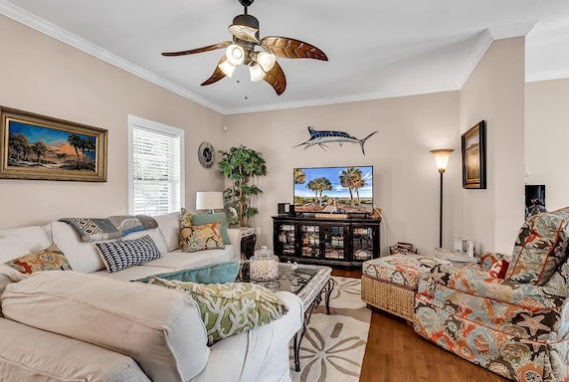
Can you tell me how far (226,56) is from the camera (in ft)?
7.58

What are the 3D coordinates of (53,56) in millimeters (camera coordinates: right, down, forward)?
(-2167, -1263, 2758)

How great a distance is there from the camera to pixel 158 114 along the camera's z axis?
4028mm

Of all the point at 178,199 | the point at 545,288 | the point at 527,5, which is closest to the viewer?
the point at 545,288

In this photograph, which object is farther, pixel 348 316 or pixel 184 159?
pixel 184 159

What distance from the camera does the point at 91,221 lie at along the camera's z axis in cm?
277

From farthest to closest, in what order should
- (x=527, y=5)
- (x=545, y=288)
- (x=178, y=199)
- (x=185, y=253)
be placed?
(x=178, y=199)
(x=185, y=253)
(x=527, y=5)
(x=545, y=288)

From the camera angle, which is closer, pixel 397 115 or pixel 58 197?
pixel 58 197

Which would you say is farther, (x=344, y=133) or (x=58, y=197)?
(x=344, y=133)

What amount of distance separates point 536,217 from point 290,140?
12.3ft

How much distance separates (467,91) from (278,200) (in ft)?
10.3

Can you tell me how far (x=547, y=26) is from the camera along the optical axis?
2.82 m

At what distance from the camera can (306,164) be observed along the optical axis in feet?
16.8

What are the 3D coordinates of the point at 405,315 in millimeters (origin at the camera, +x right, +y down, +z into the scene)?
(1040, 1075, 2670)

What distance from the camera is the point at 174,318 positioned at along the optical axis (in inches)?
31.7

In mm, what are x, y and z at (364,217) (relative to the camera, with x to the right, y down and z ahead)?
(1201, 394, 4606)

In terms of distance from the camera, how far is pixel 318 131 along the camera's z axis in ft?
16.4

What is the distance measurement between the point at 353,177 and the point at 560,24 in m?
2.72

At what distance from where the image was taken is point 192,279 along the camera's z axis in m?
1.28

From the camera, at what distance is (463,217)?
4121 mm

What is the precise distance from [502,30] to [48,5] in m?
3.95

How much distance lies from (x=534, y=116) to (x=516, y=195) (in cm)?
194

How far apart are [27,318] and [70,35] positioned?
2990 mm
